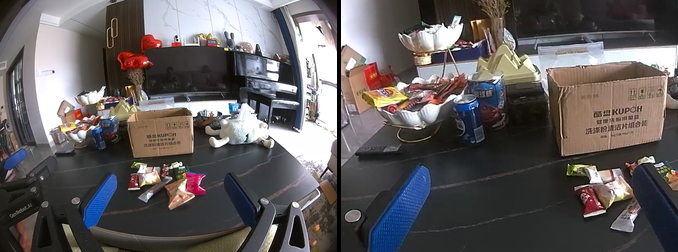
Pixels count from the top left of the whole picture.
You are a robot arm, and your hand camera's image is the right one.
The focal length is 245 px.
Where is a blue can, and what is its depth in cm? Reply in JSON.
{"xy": [468, 121], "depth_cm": 53.5}
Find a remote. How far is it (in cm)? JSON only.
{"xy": [379, 150], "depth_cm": 53.6}
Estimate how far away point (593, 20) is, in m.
1.815
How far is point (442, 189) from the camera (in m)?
0.421
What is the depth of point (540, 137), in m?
0.575
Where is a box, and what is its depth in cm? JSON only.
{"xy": [607, 107], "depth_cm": 44.3}
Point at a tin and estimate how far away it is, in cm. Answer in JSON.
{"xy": [490, 99], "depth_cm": 59.6}
